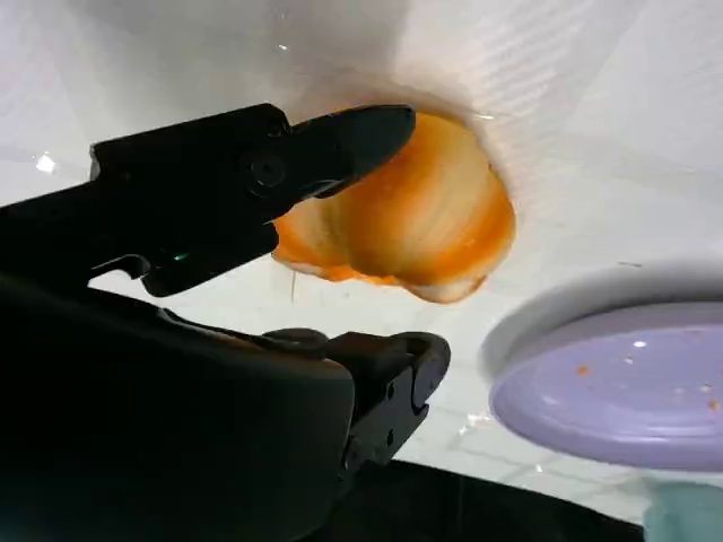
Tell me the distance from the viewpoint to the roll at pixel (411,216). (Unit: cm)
14.4 centimeters
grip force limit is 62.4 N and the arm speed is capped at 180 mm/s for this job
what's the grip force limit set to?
the grip force limit is 62.4 N.
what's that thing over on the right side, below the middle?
it's a shallow light purple plate or dish with a few crumbs on it.
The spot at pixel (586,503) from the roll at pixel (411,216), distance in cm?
51.4 centimeters
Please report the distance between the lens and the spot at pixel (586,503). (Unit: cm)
50.1 centimeters
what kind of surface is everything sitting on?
it's a white, slightly shiny surface that looks like it has a creased covering on it.
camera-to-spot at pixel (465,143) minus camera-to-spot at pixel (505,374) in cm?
-10.1 centimeters
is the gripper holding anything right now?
no, its jaws are open and nothing is gripped between them, though one finger overlaps the edge of a bread-like item in the view.
